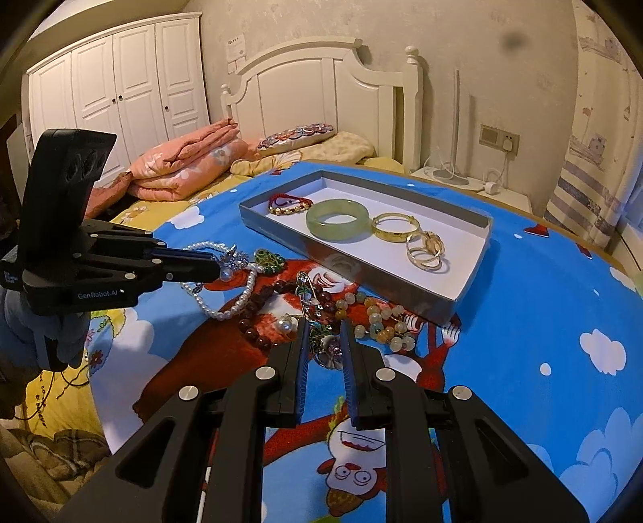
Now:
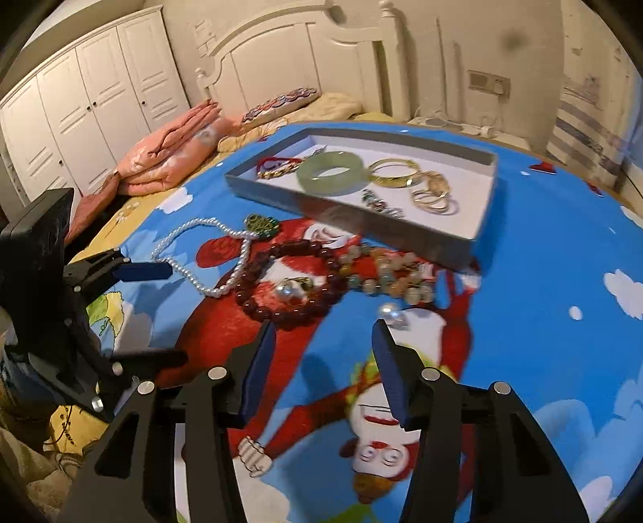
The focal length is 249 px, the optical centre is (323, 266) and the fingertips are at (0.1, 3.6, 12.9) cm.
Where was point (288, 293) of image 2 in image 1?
[287, 328]
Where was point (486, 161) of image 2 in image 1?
[482, 223]
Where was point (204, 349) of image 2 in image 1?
[203, 366]
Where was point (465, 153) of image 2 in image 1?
[463, 214]
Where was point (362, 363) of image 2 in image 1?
[345, 397]
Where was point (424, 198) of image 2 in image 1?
[419, 256]
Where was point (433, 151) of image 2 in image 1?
[435, 209]
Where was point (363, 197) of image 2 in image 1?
[365, 248]
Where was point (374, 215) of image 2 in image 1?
[371, 267]
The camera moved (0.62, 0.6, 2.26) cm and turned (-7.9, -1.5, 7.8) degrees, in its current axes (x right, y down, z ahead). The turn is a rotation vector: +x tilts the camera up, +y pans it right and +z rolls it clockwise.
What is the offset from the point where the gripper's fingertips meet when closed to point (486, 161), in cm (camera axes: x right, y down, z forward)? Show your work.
In image 1: (482, 223)
Lens distortion: too large to triangulate
Estimated depth ≈ 22.1 cm
Right of the camera ≈ 18.9 cm
Down from the camera ≈ -12.1 cm
Offset = (right, down, depth) - fingertips = (18.9, -12.1, 22.1) - (0.1, 3.6, 12.9) = (18.8, -15.7, 9.2) cm
If I closed now, would that point be between the fingertips? no
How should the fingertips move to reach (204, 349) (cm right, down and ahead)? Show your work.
In image 1: (203, 366)
Lens distortion: large, but it has little effect on this depth
Without the rotation = (203, 366) rotated by (7.9, 1.5, -7.8) degrees = (228, 341)
Shift in x = 228 - 204 = 24 px
Pixels from centre = 228 - 323 = -95 px
Depth = (focal length · move right - pixels from centre · move ahead) / shift = (249 · 0.62 - (-95) · 2.26) / 24 = (154.38 - (-214.7)) / 24 = 369.08 / 24 = 15.4 cm
Right of the camera ≈ -8.4 cm
Down from the camera ≈ 5.8 cm
Offset = (right, down, depth) - fingertips = (-8.4, 5.8, 15.4) - (0.1, 3.6, 12.9) = (-8.5, 2.2, 2.5) cm
If I closed now, would that point be between the fingertips? no
